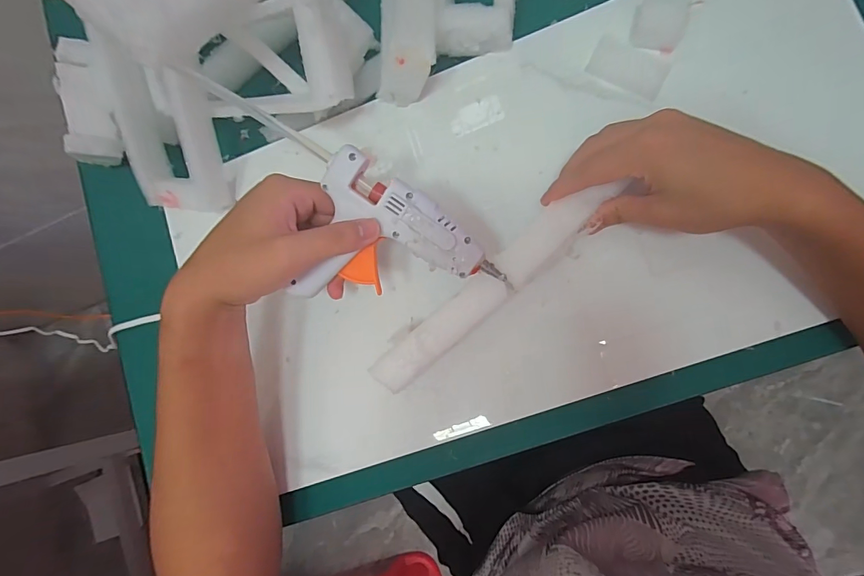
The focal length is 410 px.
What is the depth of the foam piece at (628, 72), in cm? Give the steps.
Endpoints: (592, 54), (665, 80)
Actual span ≈ 6.3 cm
Span in the image = sqrt((665 - 592)^2 + (80 - 54)^2) = 77 px
Depth = focal length * actual span / span in the image = 410 * 6.3 / 77 = 33.5 cm
